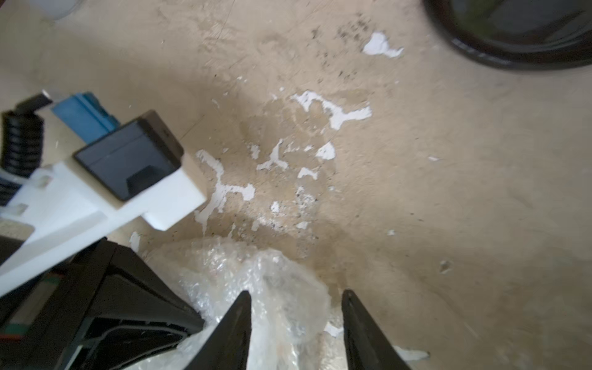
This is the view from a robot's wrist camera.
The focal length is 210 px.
In end-effector terms, how much left/right and up/down until the tool tip points at the black plate at (512, 32)? Use cm. No need to be exact.
Slide 16 cm to the right and 11 cm up.
How far off are the gripper fingertips from the wrap at (256, 282)? Use cm. No need to be exact.
The gap is 5 cm.
Project the fingertip-to-black plate at (512, 32) vector onto the approach axis: how long is it? Use cm. No need to be exact.
About 12 cm, forward only.
